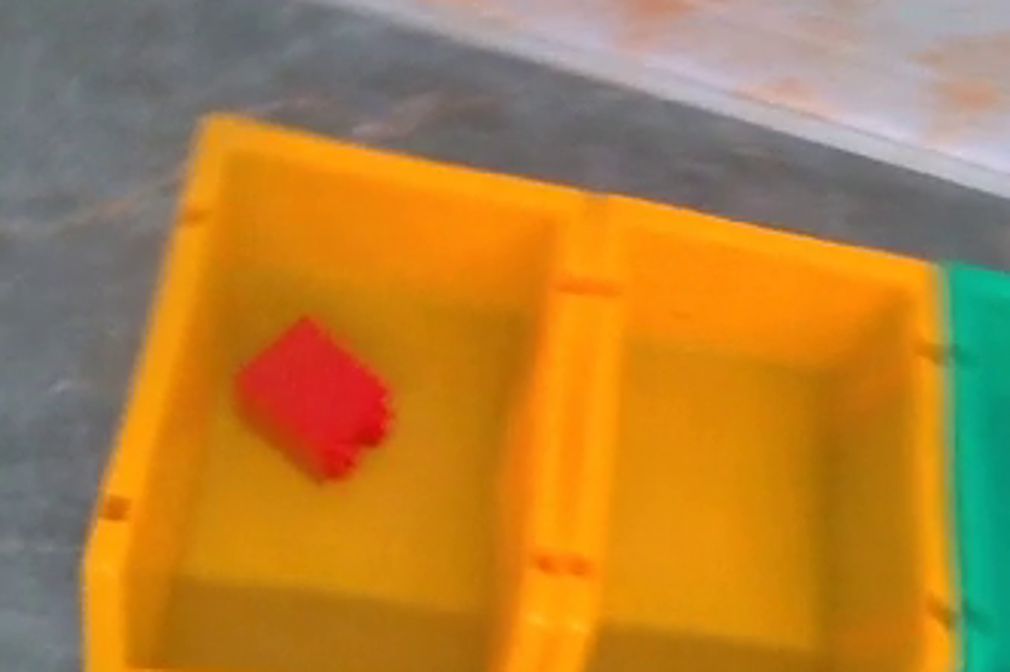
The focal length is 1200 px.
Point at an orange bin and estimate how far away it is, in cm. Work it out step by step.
Position in the image: (150, 518)
Edges: (125, 425), (558, 491)
Apparent size = √((558 - 125)² + (491 - 425)²) = 438 px
Real size ≈ 11.7 cm
Depth = focal length × real size / apparent size = 1200 × 11.7 / 438 = 32.1 cm
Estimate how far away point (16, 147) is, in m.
0.415
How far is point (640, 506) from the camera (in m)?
0.429
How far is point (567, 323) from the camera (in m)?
0.362
